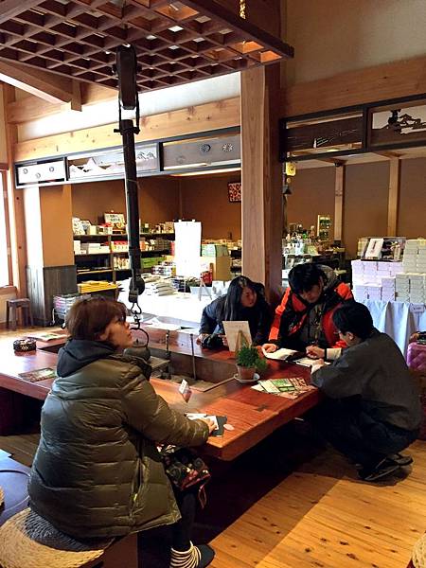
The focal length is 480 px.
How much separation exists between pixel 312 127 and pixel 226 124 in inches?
32.7

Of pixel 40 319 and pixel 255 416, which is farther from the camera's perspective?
pixel 40 319

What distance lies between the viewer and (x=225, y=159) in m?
4.32

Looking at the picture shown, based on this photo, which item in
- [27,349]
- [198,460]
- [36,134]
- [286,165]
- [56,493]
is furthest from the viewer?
[36,134]

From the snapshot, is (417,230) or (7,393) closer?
(7,393)

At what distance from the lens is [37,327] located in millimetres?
7320

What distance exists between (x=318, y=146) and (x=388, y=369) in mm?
2003

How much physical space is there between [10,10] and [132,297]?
1.18 metres

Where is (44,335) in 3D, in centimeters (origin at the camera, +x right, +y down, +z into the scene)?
(-136, 41, 384)

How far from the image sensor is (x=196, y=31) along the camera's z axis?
6.59 feet

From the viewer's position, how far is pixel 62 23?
1.96 m

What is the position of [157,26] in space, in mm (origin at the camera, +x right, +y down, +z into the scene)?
(-228, -1058, 1970)

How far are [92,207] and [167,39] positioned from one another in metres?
7.44

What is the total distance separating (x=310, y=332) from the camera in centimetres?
333

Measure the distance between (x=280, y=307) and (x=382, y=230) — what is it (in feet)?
20.7

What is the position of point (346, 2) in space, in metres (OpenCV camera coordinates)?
(1.05, -2.22, 3.77)

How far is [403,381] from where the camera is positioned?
103 inches

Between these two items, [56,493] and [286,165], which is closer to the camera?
[56,493]

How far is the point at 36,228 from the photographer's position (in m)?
7.12

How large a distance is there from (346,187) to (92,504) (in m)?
8.65

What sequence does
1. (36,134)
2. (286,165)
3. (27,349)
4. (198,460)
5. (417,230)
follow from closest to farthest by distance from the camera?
(198,460) < (27,349) < (286,165) < (36,134) < (417,230)

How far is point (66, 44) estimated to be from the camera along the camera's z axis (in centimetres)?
213

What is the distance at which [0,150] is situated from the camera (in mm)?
6871
